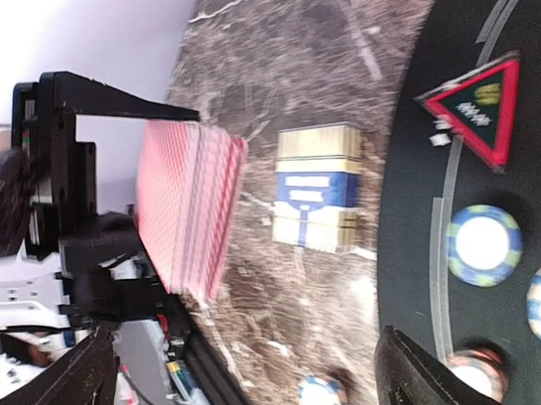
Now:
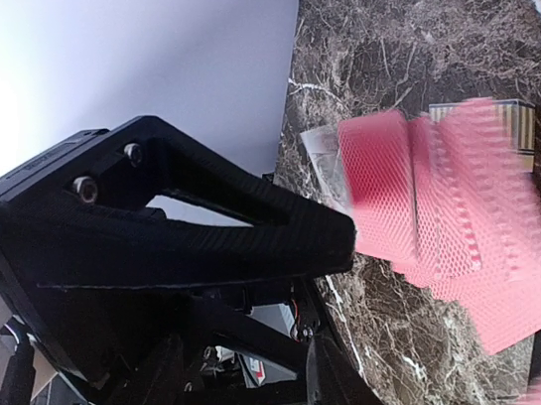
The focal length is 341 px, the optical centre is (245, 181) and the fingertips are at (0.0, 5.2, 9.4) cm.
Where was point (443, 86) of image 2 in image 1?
[292, 119]
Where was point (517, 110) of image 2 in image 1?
[342, 129]
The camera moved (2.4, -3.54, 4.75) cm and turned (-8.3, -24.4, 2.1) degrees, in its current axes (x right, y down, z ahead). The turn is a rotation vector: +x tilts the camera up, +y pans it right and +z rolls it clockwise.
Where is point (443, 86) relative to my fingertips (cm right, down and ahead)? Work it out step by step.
Match in image 1: (292, 119)
Lens distortion: too large to triangulate
Estimated depth ≈ 19.1 cm
Right of the camera ≈ 12.9 cm
Down from the camera ≈ -6.2 cm
From the fingertips = (right, down, depth) − fingertips = (12.9, -6.2, 19.1) − (0.0, 5.2, 9.4) = (12.9, -11.4, 9.7) cm
Between the fingers? no
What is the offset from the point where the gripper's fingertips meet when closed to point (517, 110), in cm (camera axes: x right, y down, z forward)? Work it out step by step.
Match in image 1: (342, 129)
Lens distortion: too large to triangulate
Estimated depth ≈ 12.4 cm
Right of the camera ≈ 13.0 cm
Down from the camera ≈ -3.4 cm
From the fingertips = (right, down, depth) − fingertips = (13.0, -3.4, 12.4) − (0.0, 5.2, 9.4) = (13.0, -8.6, 3.0) cm
Between the fingers? no
